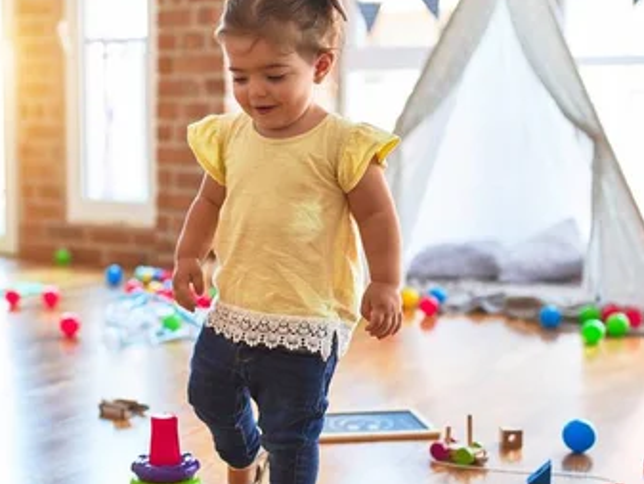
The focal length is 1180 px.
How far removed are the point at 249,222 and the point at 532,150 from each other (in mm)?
2582

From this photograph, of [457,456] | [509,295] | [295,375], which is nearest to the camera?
[295,375]

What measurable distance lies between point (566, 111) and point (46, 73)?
2.46 meters

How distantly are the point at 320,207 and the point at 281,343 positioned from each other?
0.22 meters

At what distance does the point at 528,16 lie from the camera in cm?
409

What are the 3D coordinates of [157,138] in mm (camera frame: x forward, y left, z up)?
(4970, 695, 436)

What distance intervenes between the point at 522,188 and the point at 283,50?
8.73 feet

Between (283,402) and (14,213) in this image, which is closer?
(283,402)

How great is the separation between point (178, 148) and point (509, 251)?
57.2 inches

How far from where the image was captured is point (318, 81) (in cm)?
185

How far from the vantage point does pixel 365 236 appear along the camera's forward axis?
1814 mm

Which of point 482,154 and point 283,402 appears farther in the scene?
point 482,154

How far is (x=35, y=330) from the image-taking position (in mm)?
3698

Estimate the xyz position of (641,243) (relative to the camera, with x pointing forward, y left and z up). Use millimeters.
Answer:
(3906, -1032, -8)

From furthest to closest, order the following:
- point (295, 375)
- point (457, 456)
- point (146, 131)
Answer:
point (146, 131) → point (457, 456) → point (295, 375)

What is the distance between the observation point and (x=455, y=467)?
7.61ft

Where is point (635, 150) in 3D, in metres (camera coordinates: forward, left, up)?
(4.98, -1.29, 0.38)

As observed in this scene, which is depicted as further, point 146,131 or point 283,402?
point 146,131

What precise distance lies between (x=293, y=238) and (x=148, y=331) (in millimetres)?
1917

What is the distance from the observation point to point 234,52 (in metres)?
1.74

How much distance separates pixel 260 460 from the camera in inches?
88.7

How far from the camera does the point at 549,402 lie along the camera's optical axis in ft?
9.39

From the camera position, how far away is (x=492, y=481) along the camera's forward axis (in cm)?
224
